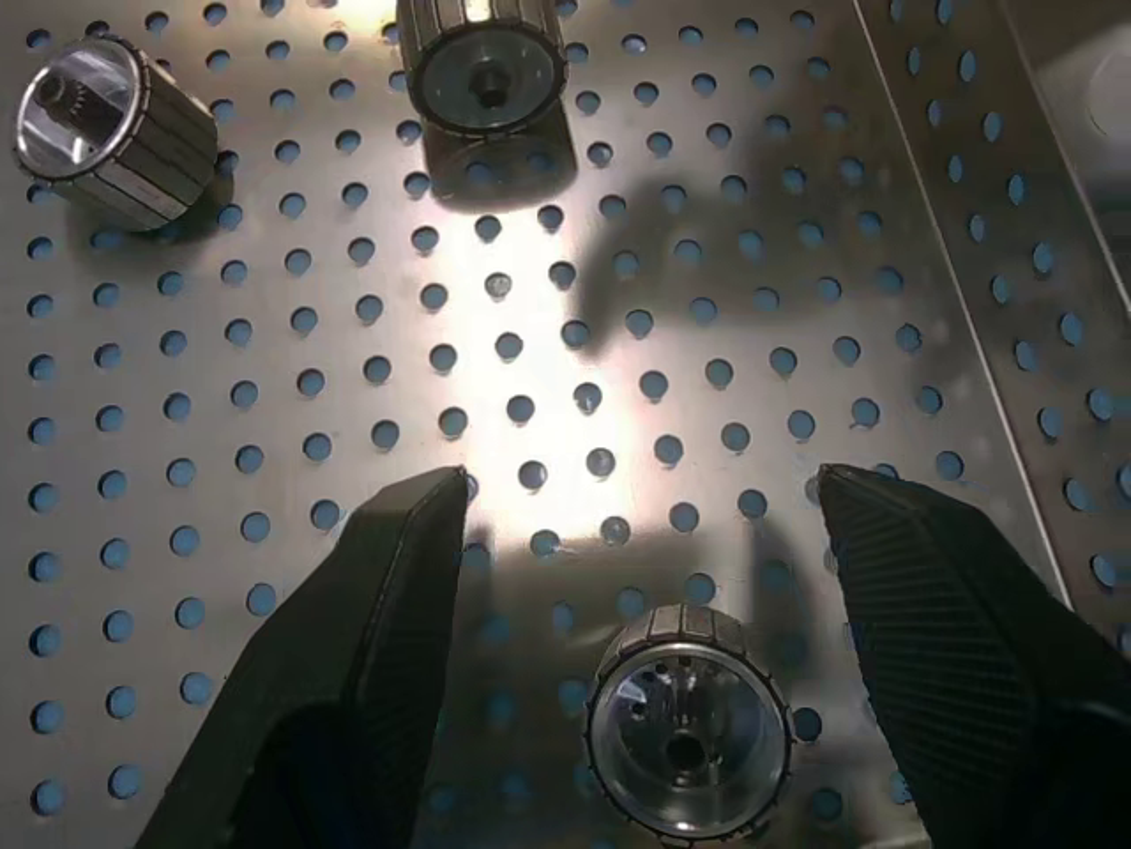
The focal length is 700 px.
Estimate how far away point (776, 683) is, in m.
0.132
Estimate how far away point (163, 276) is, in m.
0.151
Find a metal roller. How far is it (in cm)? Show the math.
Position in the image: (119, 142)
Edge pixels: (76, 200), (160, 67)
Size in pixels = sqrt((160 - 76)^2 + (200 - 67)^2) = 157 px
Real size ≈ 3.2 cm
Depth = focal length * real size / size in pixels = 700 * 3.2 / 157 = 14.3 cm
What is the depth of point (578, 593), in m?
0.136
